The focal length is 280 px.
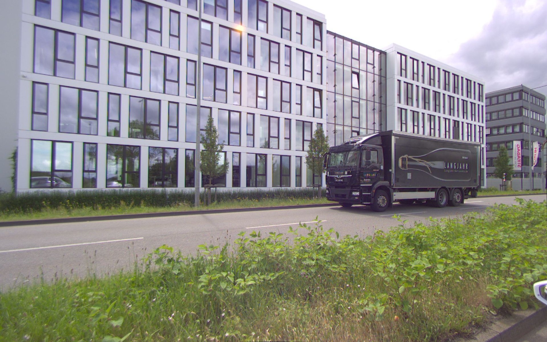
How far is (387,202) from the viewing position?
1234 cm

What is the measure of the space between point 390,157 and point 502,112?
7374cm

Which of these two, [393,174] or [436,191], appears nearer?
[393,174]

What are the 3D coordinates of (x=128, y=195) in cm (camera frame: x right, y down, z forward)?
(-1018, 151, 1937)

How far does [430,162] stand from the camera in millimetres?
13948

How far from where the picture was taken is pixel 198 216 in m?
9.58

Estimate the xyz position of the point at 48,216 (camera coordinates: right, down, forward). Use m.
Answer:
(-7.03, 1.29, 8.67)

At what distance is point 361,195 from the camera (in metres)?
11.9

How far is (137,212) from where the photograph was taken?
9810 mm

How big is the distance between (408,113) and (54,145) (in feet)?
126

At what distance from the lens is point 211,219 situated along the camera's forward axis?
29.9 feet

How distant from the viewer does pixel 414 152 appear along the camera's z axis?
13.0m

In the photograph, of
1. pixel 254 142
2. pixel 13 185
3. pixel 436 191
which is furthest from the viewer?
pixel 254 142

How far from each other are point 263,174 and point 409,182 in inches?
599

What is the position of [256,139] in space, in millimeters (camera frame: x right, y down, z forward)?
(-1768, -2980, 25823)

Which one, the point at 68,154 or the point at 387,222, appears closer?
the point at 387,222

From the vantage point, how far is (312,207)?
1239 centimetres

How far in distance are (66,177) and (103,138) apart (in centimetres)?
553

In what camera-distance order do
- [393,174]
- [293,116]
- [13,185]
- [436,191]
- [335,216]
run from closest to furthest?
1. [335,216]
2. [393,174]
3. [436,191]
4. [13,185]
5. [293,116]

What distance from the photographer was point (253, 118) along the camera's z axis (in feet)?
84.3

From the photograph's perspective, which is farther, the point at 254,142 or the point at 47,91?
the point at 254,142

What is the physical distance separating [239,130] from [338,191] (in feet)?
46.4

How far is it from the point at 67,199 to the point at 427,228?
783 inches
